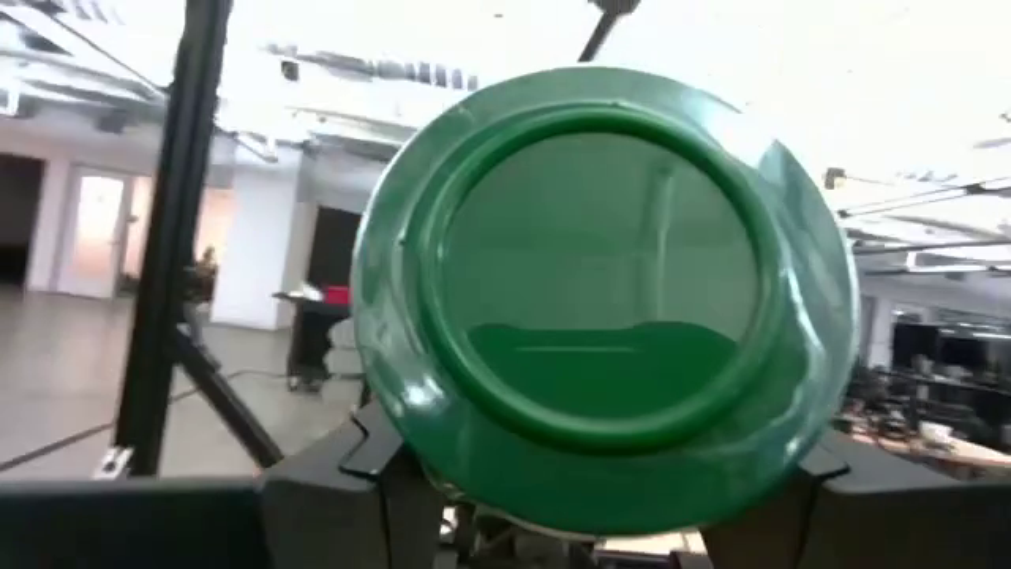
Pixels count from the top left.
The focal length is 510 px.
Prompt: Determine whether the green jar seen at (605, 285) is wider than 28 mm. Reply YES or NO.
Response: YES.

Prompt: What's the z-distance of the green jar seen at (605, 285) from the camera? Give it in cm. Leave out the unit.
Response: 6.1

